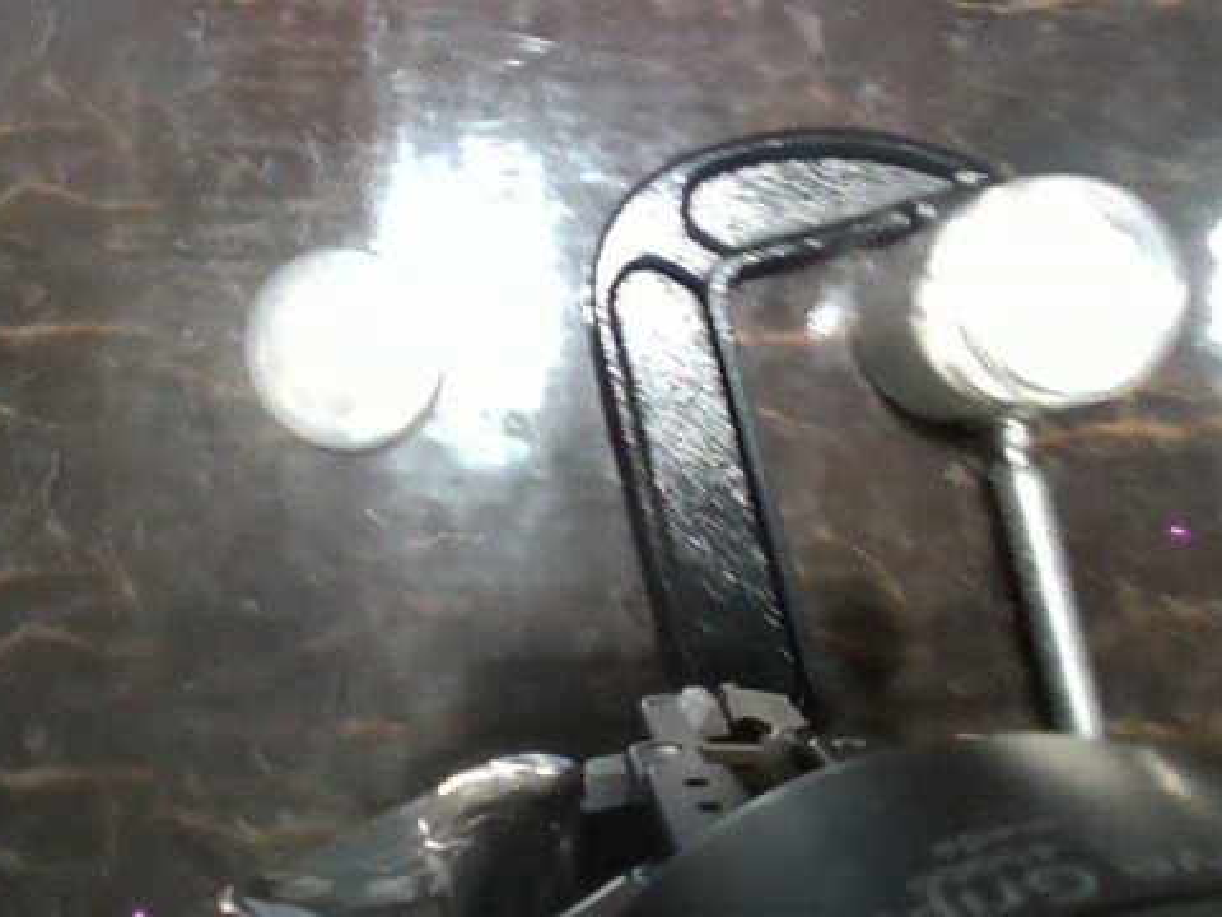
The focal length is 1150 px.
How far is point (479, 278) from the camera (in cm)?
39.0
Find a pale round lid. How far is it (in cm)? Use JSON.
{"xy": [342, 352], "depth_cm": 37.2}
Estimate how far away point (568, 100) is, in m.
0.391
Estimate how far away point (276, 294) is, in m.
0.373
